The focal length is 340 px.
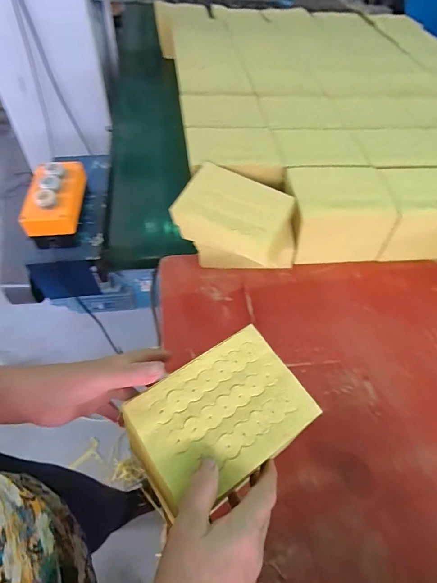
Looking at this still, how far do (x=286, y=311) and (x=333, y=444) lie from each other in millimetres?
202

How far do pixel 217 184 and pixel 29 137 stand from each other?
101.0 cm

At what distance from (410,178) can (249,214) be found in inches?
12.20

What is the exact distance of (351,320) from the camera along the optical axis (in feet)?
1.810

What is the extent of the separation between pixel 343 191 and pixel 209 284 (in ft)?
0.876

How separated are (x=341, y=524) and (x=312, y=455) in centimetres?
7.3

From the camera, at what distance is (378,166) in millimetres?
613

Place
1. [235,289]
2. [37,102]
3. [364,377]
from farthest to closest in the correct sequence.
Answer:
1. [37,102]
2. [235,289]
3. [364,377]

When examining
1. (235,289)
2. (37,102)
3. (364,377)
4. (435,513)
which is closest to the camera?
(435,513)

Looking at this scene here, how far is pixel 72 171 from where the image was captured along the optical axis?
583mm

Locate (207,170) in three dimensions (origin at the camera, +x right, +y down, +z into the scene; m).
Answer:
(-0.018, -0.199, 0.554)

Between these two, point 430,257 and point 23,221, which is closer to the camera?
point 23,221

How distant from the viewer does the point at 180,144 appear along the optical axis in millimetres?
766

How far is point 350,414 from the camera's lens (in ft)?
1.486

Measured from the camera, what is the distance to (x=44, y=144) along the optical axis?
1216mm

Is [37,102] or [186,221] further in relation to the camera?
[37,102]

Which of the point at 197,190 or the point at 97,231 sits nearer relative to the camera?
the point at 197,190

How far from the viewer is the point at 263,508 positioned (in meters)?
0.285

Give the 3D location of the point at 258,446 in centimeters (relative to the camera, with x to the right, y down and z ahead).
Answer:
(3.8, 14.6, 31.8)

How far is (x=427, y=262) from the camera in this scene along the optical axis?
2.084 ft

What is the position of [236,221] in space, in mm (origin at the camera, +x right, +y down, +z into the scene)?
(27, -104, 507)

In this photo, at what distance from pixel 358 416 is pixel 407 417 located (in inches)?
2.70

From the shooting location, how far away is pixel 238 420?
330 mm
